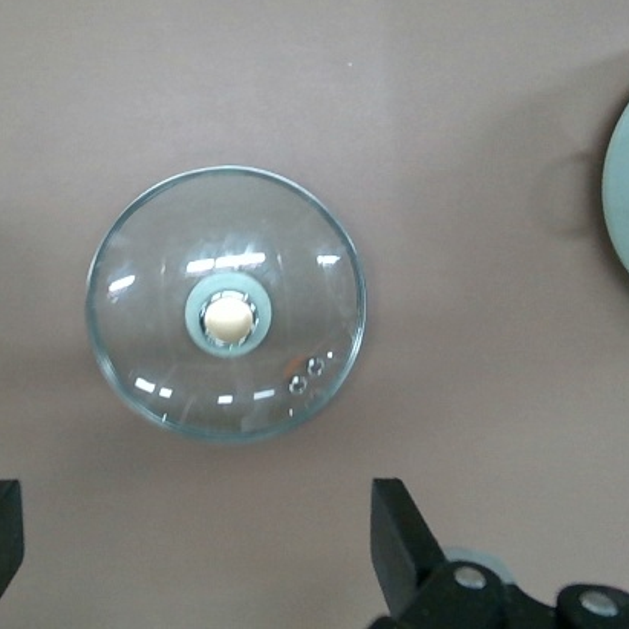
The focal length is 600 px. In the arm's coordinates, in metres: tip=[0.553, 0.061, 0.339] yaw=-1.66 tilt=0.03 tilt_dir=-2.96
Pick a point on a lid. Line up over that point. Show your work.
Lid: pixel (225, 311)
Where the gripper would land: (220, 304)
Error right in the image: about 0.004 m
Error up in the image: about -0.005 m
Image right, in the arm's axes = (cos(yaw), sin(yaw)) = (cos(-1.66), sin(-1.66)) = (-0.089, -0.996)
Image up, in the arm's axes = (-sin(yaw), cos(yaw)) = (0.996, -0.089)
Move = error right * image right + error up * image up = 0.004 * (-0.089, -0.996) + (-0.005) * (0.996, -0.089) = (-0.005, -0.004) m
Goal = tip + move = (0.553, 0.061) + (-0.005, -0.004) = (0.548, 0.057) m
Length of the move = sqrt((-0.005)^2 + (-0.004)^2) = 0.006 m
Lined up before moving (within 0.02 m)? 0.006 < 0.02, so yes
